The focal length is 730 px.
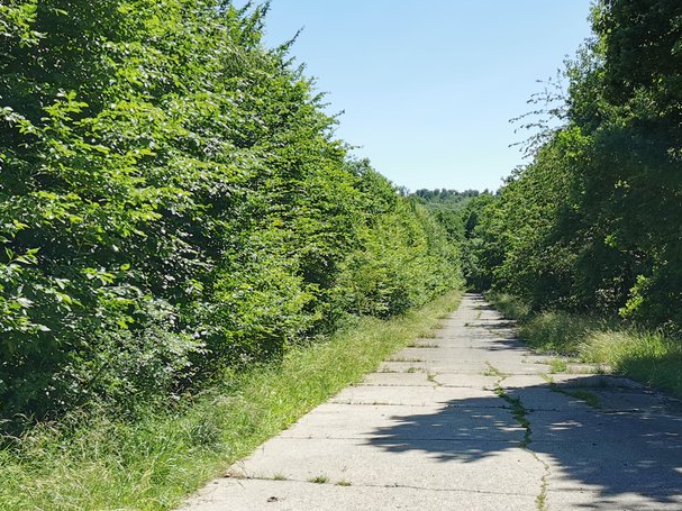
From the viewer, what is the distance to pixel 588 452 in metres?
7.73

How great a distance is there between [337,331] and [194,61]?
12.9m

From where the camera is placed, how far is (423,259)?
51.5 m

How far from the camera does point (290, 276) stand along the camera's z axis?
46.1 feet

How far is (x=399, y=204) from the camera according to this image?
50.4m

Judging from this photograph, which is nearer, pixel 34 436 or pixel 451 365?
pixel 34 436

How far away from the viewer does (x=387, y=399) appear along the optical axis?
39.7 feet

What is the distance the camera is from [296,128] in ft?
53.6

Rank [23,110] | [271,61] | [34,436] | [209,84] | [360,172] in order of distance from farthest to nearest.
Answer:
[360,172]
[271,61]
[209,84]
[23,110]
[34,436]

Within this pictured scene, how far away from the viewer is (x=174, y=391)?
33.3 ft

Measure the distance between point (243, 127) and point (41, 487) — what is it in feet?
25.1

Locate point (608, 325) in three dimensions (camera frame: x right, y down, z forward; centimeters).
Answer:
(866, 225, 2311)

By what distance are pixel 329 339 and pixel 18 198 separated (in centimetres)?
1400

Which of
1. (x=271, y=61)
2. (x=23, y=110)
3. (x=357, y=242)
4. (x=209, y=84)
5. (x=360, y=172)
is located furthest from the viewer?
(x=360, y=172)

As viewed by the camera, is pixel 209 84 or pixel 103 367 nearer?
pixel 103 367

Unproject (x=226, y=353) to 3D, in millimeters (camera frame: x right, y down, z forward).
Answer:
(-1748, 1517, 11562)

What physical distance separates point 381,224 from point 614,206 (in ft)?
71.9

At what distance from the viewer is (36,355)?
705cm

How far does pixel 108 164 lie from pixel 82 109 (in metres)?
1.02

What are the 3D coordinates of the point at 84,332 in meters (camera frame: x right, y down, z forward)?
(-2.36, 0.72, 7.04)

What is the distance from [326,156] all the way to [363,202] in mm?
5613

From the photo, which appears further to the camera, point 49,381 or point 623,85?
point 623,85

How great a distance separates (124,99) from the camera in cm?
819
